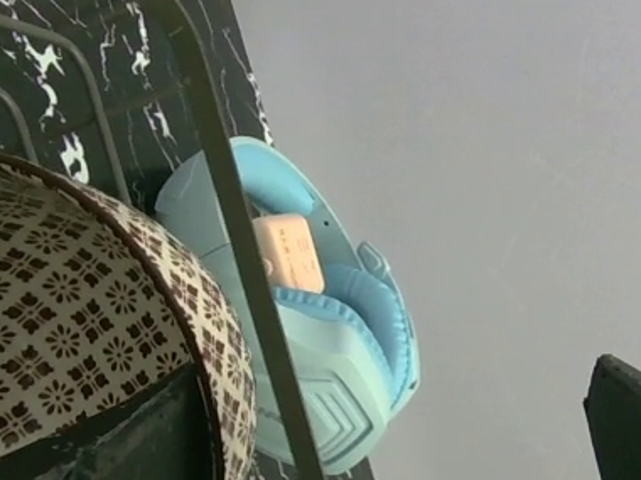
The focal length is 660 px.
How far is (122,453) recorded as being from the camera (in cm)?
9.6

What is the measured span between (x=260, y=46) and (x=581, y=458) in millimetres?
476

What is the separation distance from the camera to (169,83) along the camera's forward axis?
0.440m

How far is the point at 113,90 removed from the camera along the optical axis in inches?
15.14

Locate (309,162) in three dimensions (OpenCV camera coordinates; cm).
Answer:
(-0.8, -7.0, 61.6)

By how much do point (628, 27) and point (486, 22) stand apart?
11.6cm

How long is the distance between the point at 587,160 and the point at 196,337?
49.2 centimetres

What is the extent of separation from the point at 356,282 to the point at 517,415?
24.3 cm

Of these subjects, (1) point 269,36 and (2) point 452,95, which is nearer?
(2) point 452,95

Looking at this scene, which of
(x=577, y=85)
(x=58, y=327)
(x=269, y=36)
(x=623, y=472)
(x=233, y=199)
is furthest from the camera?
(x=269, y=36)

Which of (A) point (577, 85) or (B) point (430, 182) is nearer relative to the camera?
(A) point (577, 85)

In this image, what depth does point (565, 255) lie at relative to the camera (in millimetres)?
555

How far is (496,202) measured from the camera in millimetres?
569

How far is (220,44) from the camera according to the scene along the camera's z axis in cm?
52.5

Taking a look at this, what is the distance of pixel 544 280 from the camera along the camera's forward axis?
564 millimetres

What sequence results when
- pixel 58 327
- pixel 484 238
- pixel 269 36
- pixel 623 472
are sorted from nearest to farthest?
pixel 623 472
pixel 58 327
pixel 484 238
pixel 269 36

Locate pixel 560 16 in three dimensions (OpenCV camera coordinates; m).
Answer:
(0.199, -0.187, 0.535)

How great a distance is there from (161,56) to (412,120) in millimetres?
231

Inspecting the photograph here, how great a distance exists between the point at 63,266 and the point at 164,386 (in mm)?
68

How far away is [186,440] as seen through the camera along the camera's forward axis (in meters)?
0.120

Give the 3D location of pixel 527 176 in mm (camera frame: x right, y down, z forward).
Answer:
(179, -56, 559)

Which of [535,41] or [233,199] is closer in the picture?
[233,199]

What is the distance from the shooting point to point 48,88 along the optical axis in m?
0.336
